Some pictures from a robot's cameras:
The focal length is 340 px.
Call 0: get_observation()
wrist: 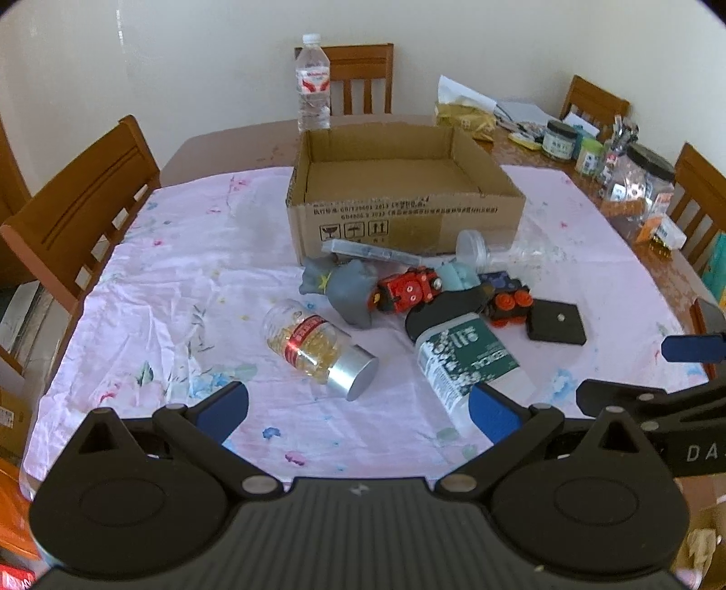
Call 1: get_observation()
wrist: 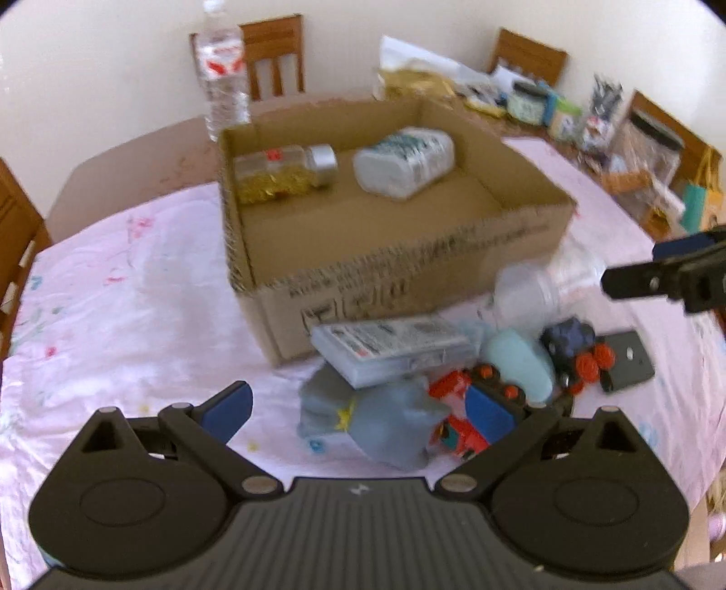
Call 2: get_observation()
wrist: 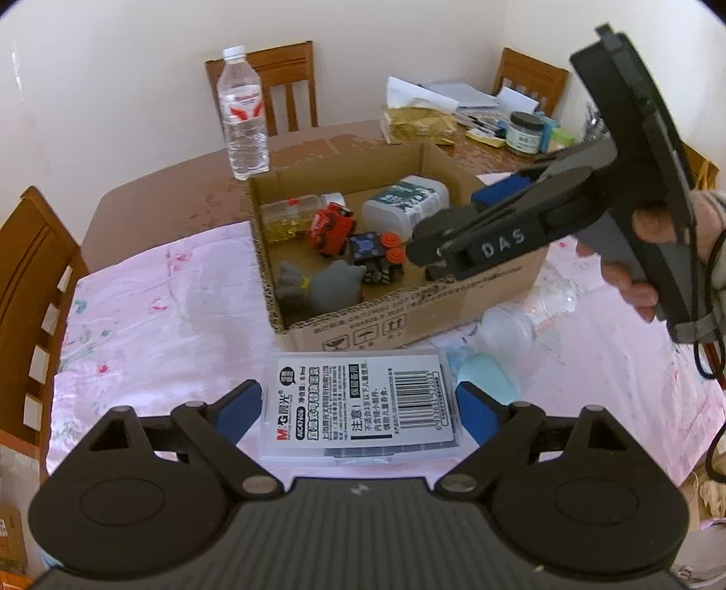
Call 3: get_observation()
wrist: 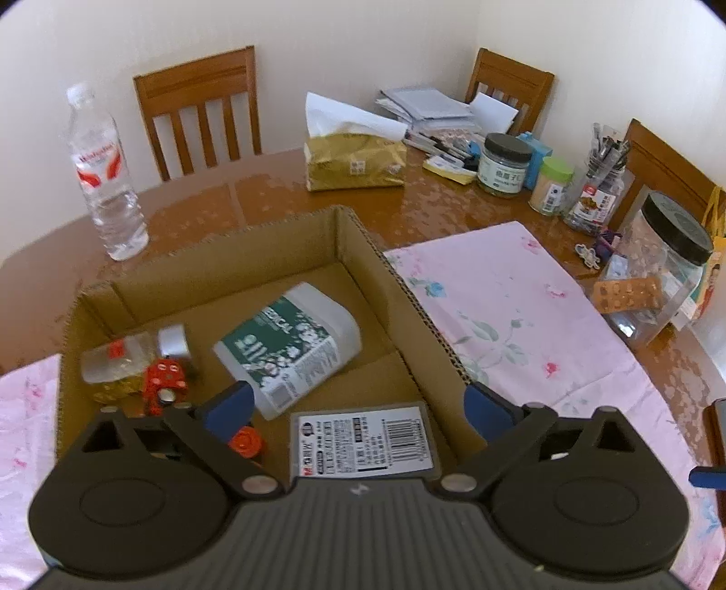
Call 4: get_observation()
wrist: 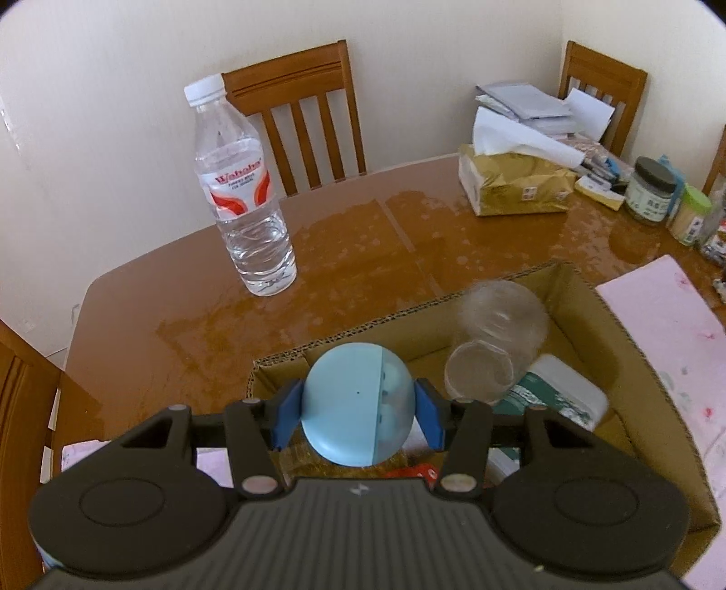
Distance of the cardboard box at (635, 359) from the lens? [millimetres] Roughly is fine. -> 171 mm
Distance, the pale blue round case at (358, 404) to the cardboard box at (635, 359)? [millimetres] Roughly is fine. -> 193 mm
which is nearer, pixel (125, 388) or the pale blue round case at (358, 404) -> the pale blue round case at (358, 404)
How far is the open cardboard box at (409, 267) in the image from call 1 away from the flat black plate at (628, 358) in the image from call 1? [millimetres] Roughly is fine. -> 207 mm
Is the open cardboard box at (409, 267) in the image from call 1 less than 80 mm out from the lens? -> no
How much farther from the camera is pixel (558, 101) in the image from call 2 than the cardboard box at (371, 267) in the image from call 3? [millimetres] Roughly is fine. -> 781 mm
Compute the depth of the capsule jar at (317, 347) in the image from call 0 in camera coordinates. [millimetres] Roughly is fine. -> 247 mm
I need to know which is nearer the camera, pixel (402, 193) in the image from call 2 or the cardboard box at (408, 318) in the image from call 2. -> the cardboard box at (408, 318) in the image from call 2
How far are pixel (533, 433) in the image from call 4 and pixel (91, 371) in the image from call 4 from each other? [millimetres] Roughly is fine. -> 452 mm
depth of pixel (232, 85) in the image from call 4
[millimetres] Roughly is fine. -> 753 mm
